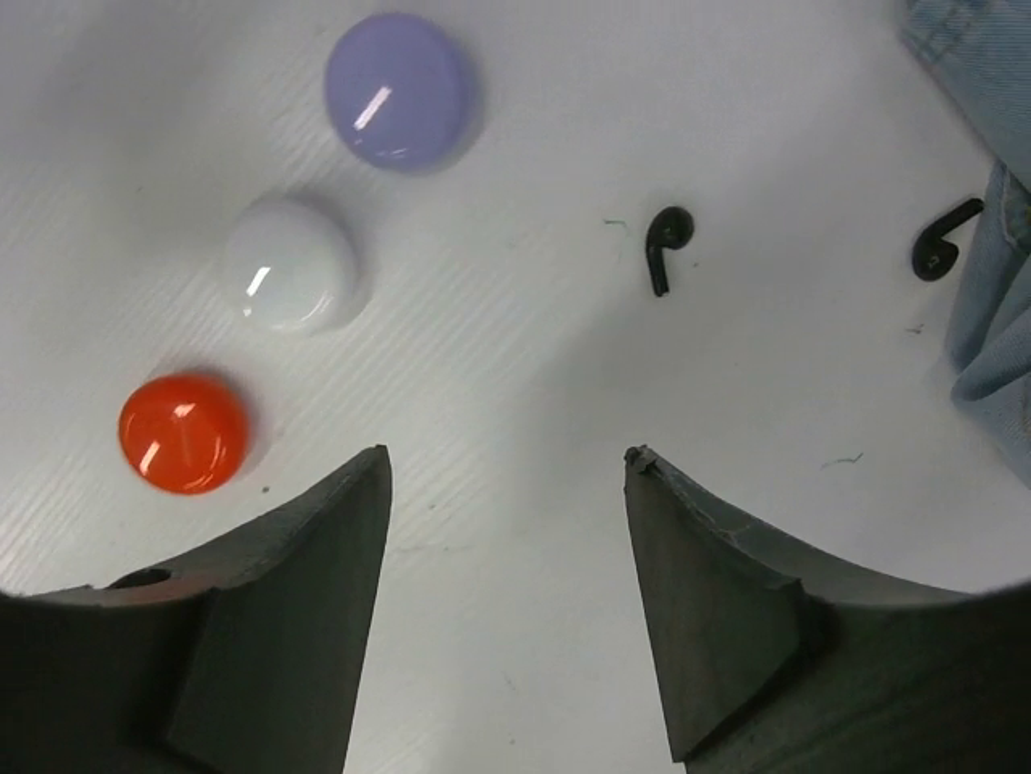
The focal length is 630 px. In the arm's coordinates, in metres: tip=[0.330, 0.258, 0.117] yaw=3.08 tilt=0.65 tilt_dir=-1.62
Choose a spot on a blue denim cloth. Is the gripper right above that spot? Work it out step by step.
Blue denim cloth: at (972, 41)
Spot straight below the gripper: (511, 369)
Gap right in the picture: about 0.141 m
Gap up in the picture: about 0.111 m
Picture right, in the arm's axes = (cos(yaw), sin(yaw)) = (cos(3.08), sin(3.08)) = (-0.998, 0.062)
Picture up, in the arm's axes = (-sin(yaw), cos(yaw)) = (-0.062, -0.998)
Move = gap right * picture right + gap up * picture up = 0.141 * (-0.998, 0.062) + 0.111 * (-0.062, -0.998) = (-0.148, -0.102) m
Target = tip + move = (0.330, 0.258) + (-0.148, -0.102) = (0.182, 0.156) m
Length of the move = sqrt((-0.148)^2 + (-0.102)^2) = 0.180 m
Lined up (within 0.02 m)? 0.180 >= 0.02, so no
